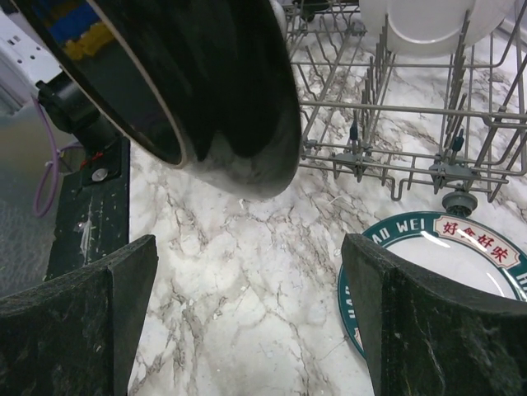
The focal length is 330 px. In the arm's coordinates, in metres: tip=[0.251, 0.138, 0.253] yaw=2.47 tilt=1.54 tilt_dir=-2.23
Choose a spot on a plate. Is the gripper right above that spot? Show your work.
Plate: at (486, 261)
Going straight down, the gripper lands at: (301, 355)
Offset right in the picture ≈ 0.207 m
Offset up in the picture ≈ 0.077 m
Picture right, in the arm's axes = (cos(yaw), sin(yaw)) = (cos(2.47), sin(2.47)) = (-0.783, 0.622)
Picture up, in the arm's axes = (-sin(yaw), cos(yaw)) = (-0.622, -0.783)
Move = offset right · picture right + offset up · picture up = 0.207 · (-0.783, 0.622) + 0.077 · (-0.622, -0.783) = (-0.210, 0.068) m
New position = tip + move = (0.251, 0.138) + (-0.210, 0.068) = (0.041, 0.206) m
Length of the move = √((-0.210)² + 0.068²) = 0.221 m
Lined up (within 0.02 m)? 0.221 ≥ 0.02, so no
